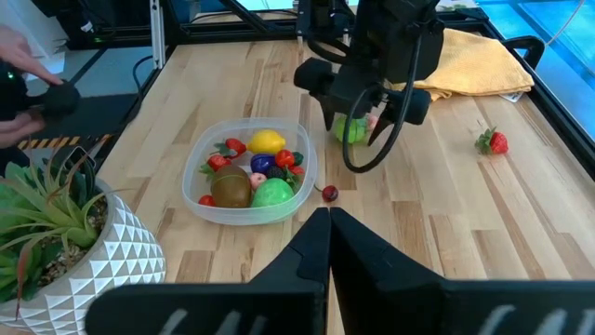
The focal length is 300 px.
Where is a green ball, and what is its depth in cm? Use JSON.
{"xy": [273, 194], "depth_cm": 36.8}
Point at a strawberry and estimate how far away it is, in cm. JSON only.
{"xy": [490, 143], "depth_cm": 43.3}
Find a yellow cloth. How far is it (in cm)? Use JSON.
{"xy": [480, 70], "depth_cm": 53.8}
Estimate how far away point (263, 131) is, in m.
0.428
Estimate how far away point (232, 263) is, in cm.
35.5
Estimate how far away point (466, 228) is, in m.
0.366
